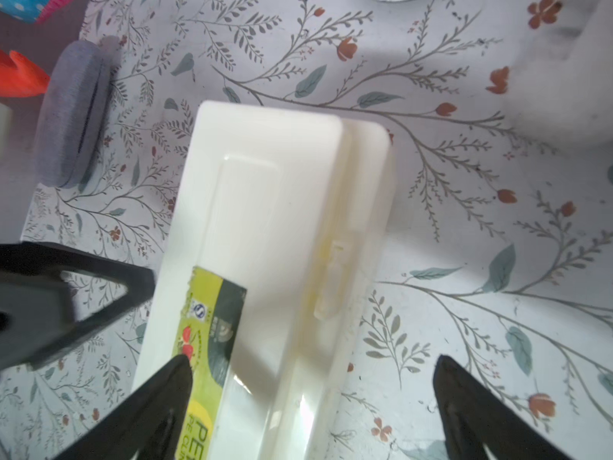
For the fingertips to be even with the yellow-green label, the arm must advance 2 cm.
Seen from the hand camera, aiming at the yellow-green label calls for a shift up.
Compared with the jaws, the yellow-green label is off to the left.
